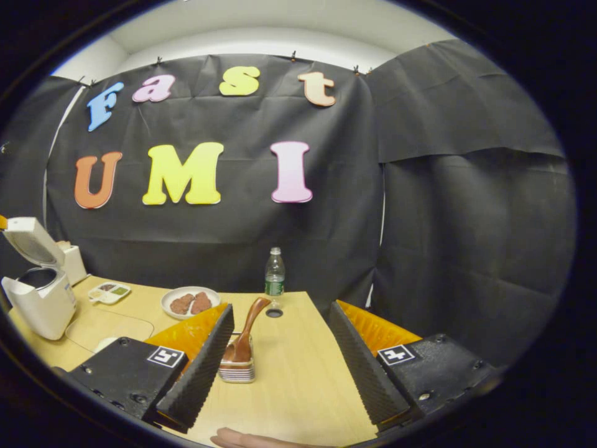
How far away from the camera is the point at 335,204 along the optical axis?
867mm

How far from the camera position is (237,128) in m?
0.781

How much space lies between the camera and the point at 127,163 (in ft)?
2.014

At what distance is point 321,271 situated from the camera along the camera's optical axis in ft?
2.844

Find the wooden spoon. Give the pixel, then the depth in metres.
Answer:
[245,333], 0.322 metres

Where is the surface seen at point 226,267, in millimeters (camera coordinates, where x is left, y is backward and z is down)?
(302, -778, 210)

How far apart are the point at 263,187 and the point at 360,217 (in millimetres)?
452

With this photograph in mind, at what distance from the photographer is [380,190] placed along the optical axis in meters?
0.877

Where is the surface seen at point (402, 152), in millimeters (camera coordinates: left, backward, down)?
(-470, -751, -358)

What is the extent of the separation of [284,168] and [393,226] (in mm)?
558

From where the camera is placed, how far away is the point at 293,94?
2.662 feet

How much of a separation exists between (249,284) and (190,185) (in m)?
0.550

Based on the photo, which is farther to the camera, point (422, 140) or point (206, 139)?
point (206, 139)

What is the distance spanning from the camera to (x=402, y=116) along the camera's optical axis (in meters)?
0.709

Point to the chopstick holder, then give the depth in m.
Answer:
(236,370), 0.249 m

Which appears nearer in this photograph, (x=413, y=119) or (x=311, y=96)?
(x=413, y=119)

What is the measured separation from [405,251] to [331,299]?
427 millimetres

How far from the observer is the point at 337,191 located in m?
0.865

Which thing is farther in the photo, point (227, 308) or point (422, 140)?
point (422, 140)
